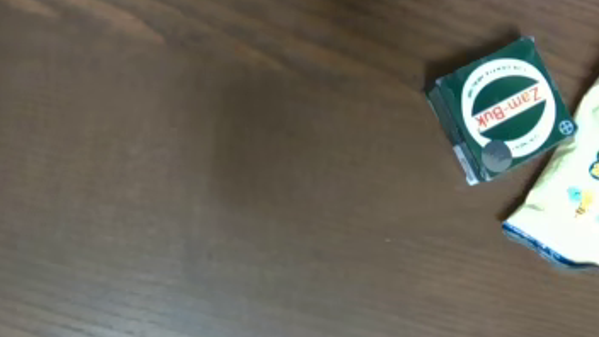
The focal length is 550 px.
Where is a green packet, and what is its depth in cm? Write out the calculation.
Position in the image: (496, 99)
Endpoints: (448, 137), (553, 85)
Apparent size = sqrt((553 - 448)**2 + (137 - 85)**2) = 117 px
True size ~ 6.7 cm
Distance = focal length * true size / apparent size = 550 * 6.7 / 117 = 31.5 cm
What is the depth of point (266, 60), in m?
0.317
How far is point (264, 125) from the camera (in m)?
0.315
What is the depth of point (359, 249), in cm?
31.7
